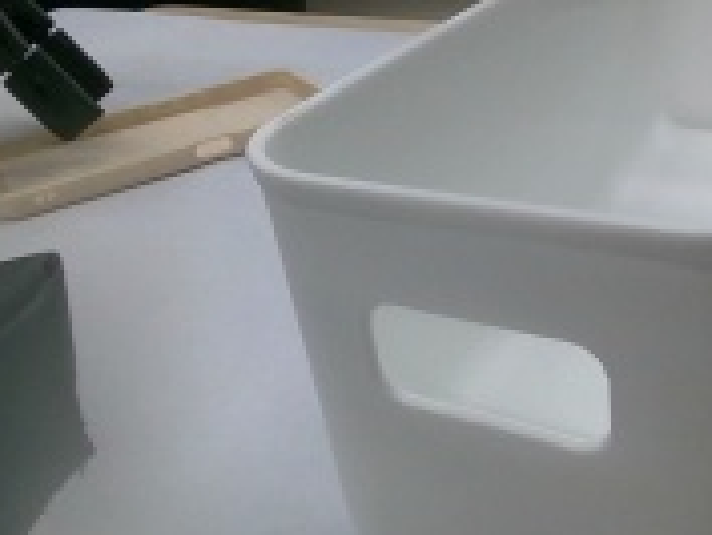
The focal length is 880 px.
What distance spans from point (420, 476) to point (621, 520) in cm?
3.9

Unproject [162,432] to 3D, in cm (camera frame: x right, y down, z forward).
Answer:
(-5.2, 4.5, 24.5)

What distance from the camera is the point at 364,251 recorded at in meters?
0.14

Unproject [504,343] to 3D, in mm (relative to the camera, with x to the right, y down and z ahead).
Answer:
(44, 22, 255)

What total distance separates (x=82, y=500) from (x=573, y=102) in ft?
0.62

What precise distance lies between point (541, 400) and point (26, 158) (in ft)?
1.03

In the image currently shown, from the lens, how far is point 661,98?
0.36 meters

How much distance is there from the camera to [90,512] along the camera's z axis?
222mm

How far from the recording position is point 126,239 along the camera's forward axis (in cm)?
35.1

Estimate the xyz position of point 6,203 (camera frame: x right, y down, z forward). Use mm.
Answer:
(-149, -28, 383)

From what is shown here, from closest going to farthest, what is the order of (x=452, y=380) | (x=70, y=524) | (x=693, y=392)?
(x=693, y=392)
(x=70, y=524)
(x=452, y=380)

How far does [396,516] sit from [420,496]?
0.037ft

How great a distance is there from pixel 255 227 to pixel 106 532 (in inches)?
6.03

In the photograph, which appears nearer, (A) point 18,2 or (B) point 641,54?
(B) point 641,54

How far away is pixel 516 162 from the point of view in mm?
253

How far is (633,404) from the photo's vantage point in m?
0.13

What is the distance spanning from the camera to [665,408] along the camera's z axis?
0.408 ft

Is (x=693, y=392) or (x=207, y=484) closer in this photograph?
(x=693, y=392)

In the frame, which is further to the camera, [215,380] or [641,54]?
[641,54]

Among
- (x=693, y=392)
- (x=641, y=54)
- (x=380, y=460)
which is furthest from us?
(x=641, y=54)

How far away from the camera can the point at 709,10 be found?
0.34 meters

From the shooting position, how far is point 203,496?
22.1 cm

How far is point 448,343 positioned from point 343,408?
0.10m
